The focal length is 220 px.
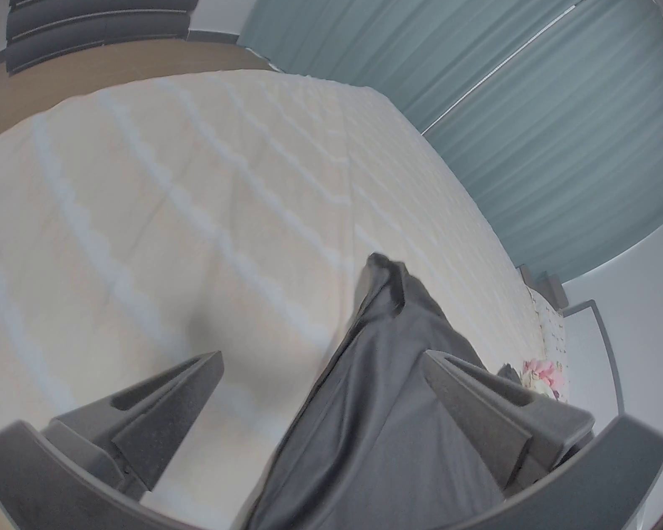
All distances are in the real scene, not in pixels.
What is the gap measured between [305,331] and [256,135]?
23.2 centimetres

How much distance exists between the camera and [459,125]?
107.8cm

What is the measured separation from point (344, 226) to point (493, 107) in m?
1.451

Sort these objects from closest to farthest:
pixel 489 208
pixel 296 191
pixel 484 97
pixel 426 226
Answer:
pixel 296 191
pixel 426 226
pixel 484 97
pixel 489 208

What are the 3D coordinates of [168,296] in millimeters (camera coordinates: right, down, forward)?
(-106, 22, 121)

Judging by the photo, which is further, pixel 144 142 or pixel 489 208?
pixel 489 208

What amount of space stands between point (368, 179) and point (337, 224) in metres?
0.146

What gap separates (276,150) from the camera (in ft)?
0.798

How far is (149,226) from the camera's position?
0.413 ft

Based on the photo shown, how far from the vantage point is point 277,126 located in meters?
0.264

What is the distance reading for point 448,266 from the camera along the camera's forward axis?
401mm

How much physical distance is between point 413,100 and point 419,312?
1438mm

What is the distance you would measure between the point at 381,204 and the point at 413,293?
0.156 m

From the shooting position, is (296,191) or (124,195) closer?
(124,195)

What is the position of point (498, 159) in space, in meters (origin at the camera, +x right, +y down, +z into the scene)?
(1.077, -0.654, 1.094)

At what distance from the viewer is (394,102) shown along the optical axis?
115.8 centimetres

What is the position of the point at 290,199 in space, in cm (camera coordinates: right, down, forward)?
(-4.4, -7.0, 22.5)

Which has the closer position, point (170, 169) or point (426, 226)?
point (170, 169)

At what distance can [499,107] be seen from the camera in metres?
0.898

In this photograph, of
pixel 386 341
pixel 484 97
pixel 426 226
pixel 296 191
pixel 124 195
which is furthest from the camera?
pixel 484 97

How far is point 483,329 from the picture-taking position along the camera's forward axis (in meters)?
0.402

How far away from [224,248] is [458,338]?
1.048 feet

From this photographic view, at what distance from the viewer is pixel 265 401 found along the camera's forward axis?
133mm
